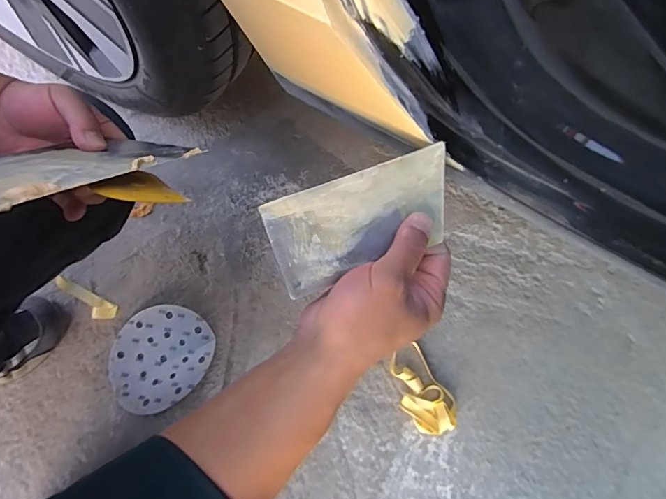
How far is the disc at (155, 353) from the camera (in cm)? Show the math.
Edge pixels: (158, 304), (157, 414)
True size ≈ 15.3 cm
Apparent size = √((158 − 157)² + (414 − 304)²) = 110 px
Focal length ≈ 430 px
Distance = focal length × true size ÷ apparent size = 430 × 15.3 ÷ 110 = 59.8 cm
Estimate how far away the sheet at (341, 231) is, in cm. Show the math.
Edge pixels: (272, 252), (445, 192)
True size ≈ 13.6 cm
Apparent size = √((445 − 272)² + (252 − 192)²) = 183 px
Distance = focal length × true size ÷ apparent size = 430 × 13.6 ÷ 183 = 32.0 cm
